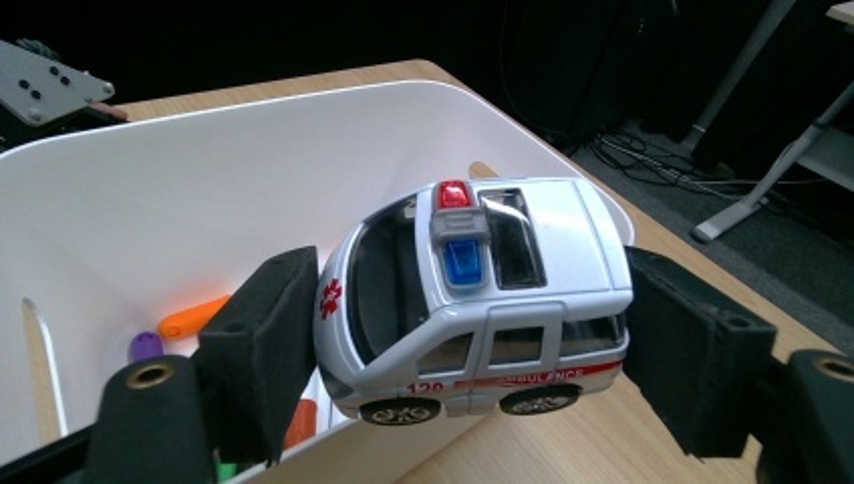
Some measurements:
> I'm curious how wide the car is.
0.06 m.
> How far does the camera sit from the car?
0.07 m.
